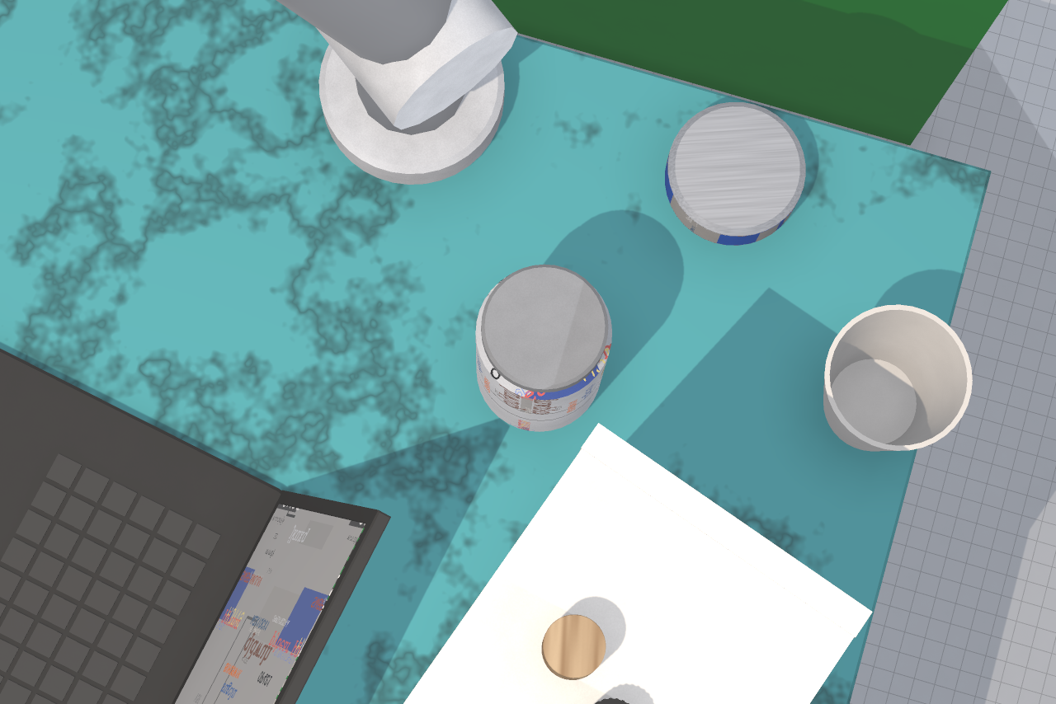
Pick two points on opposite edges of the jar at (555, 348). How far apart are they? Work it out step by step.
Real span ≈ 7.6 cm
Edge pixels: (476, 348), (610, 348)
Span in pixels = 610 - 476 = 134 px
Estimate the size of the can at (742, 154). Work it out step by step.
Real span ≈ 8.8 cm
Edge pixels: (708, 240), (761, 107)
Span in pixels = √((761 - 708)² + (240 - 107)²) = 143 px
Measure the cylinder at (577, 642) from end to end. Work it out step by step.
Real span ≈ 3.0 cm
Edge pixels: (550, 670), (596, 624)
Span in pixels = √((596 - 550)² + (670 - 624)²) = 65 px
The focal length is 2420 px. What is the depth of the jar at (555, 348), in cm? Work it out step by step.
Distance from the camera = focal length × real span / span in pixels = 2420 × 7.6 / 134 = 137.3 cm
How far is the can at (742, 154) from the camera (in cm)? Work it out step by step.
Distance from the camera = focal length × real span / span in pixels = 2420 × 8.8 / 143 = 148.9 cm
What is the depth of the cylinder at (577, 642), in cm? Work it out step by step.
Distance from the camera = focal length × real span / span in pixels = 2420 × 3.0 / 65 = 111.7 cm
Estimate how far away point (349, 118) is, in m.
1.48
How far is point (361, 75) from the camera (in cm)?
133.9
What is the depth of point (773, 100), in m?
2.17
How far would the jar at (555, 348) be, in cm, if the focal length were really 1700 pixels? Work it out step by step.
Distance from the camera = focal length × real span / span in pixels = 1700 × 7.6 / 134 = 96.4 cm
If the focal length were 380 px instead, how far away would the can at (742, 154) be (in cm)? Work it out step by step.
Distance from the camera = focal length × real span / span in pixels = 380 × 8.8 / 143 = 23.4 cm
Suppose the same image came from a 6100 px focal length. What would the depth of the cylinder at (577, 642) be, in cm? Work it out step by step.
Distance from the camera = focal length × real span / span in pixels = 6100 × 3.0 / 65 = 281.5 cm
